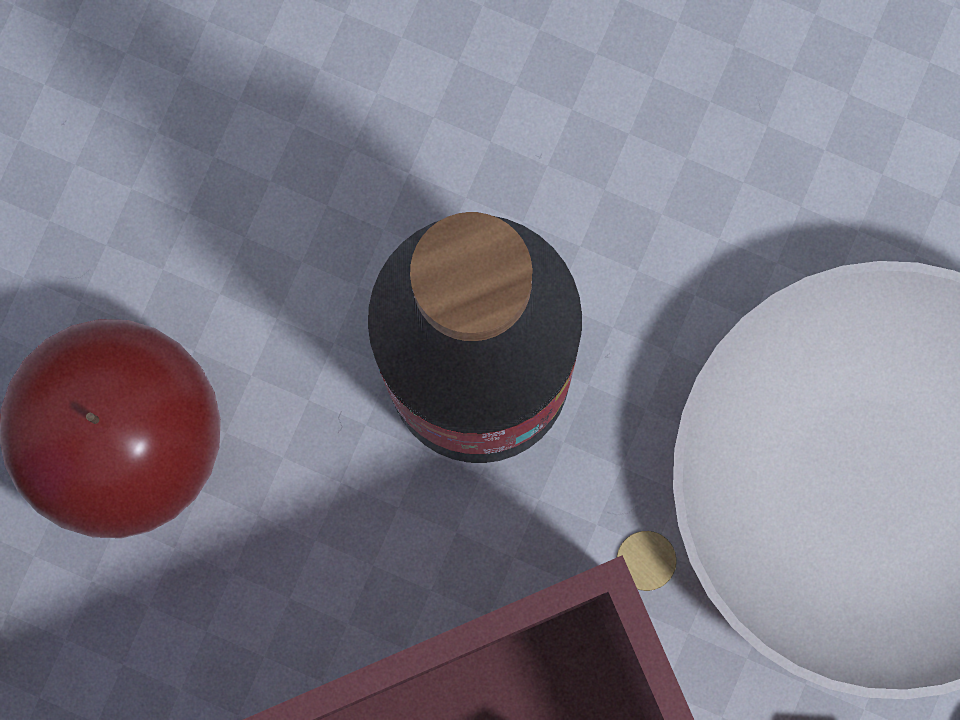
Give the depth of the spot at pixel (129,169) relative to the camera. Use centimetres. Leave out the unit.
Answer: 89.7
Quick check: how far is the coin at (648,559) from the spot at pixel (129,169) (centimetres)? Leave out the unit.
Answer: 21.6
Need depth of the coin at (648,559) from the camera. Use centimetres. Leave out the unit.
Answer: 87.9
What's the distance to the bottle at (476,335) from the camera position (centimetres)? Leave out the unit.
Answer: 66.3
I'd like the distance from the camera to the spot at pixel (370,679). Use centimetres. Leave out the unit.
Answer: 75.8
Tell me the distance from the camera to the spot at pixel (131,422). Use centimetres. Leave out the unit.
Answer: 82.4
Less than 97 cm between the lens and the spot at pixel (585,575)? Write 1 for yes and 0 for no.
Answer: 1
